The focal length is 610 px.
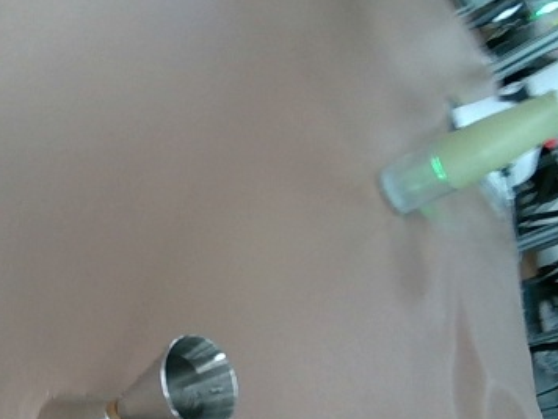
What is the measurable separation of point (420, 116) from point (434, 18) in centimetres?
55.1

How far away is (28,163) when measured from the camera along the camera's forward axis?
397 millimetres

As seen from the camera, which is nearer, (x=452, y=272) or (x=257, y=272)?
(x=257, y=272)

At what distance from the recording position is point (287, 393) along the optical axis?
510mm

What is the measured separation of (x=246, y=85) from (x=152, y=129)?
0.190m

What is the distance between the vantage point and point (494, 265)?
1.129 m

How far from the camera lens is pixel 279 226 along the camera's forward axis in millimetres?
612

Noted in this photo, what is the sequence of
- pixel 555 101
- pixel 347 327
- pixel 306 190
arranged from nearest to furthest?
pixel 347 327
pixel 306 190
pixel 555 101

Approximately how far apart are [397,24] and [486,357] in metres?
0.702

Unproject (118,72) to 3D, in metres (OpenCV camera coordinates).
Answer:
(-0.136, -0.115, 0.514)

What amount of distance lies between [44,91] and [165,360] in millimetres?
248

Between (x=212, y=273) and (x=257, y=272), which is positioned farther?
(x=257, y=272)

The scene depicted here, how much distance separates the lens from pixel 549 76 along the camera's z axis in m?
1.208

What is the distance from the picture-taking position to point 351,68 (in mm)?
971

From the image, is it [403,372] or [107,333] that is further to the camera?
[403,372]

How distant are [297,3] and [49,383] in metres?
0.706

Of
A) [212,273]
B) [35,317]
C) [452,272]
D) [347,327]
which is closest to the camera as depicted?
[35,317]

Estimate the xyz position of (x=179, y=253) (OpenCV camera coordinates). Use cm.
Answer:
(-7.9, 3.5, 47.7)

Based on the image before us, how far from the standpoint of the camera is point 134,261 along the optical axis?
435 mm

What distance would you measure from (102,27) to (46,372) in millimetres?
312

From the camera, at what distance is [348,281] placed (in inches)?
26.61

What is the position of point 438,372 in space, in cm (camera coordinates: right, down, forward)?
(19.5, 20.2, 76.0)

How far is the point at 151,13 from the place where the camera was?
0.593 meters
